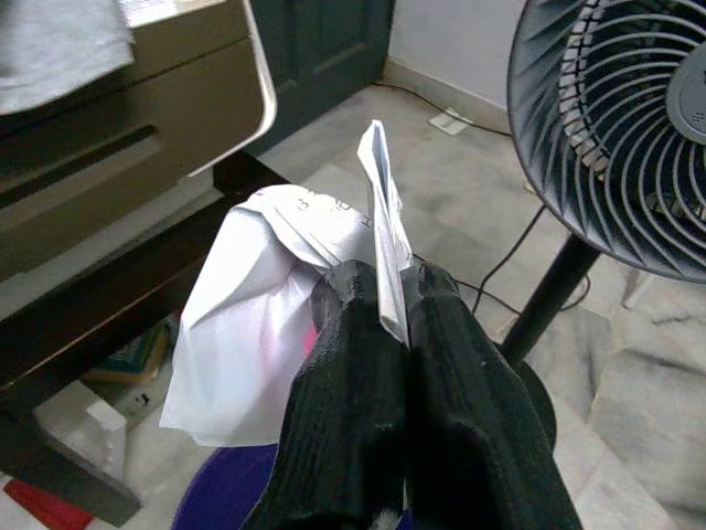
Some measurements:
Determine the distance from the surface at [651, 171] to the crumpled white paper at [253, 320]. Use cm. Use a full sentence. The straight-line distance between the surface at [651, 171] and the crumpled white paper at [253, 320] is 29.7 centimeters.
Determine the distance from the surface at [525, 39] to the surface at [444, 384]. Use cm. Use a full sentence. The straight-line distance between the surface at [525, 39] and the surface at [444, 384] is 29.8 centimeters.
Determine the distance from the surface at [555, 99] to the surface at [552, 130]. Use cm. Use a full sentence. The straight-line distance between the surface at [555, 99] and the surface at [552, 130] is 2.1 centimeters.
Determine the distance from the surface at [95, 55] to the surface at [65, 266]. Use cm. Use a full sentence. The straight-line distance between the surface at [95, 55] and the surface at [65, 266] is 21.3 centimeters.
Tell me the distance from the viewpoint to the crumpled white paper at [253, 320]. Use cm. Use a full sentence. From the viewpoint of this photo, the crumpled white paper at [253, 320] is 11.6 centimeters away.
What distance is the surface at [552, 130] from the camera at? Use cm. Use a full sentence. The camera is separated from the surface at [552, 130] by 31.9 centimeters.
